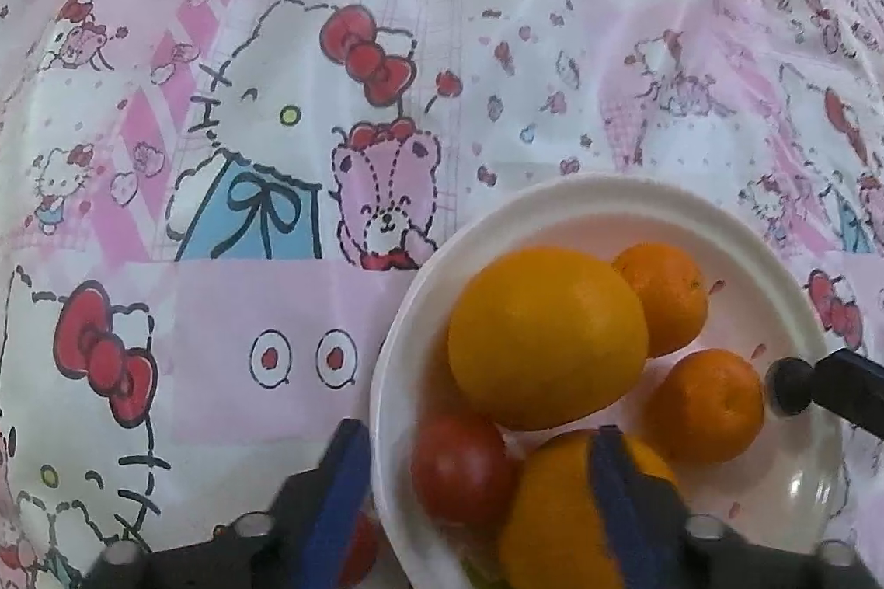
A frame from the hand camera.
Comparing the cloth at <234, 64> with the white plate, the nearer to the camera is the cloth.
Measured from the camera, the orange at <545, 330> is 127 millimeters away.
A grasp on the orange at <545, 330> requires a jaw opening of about 58 millimeters.
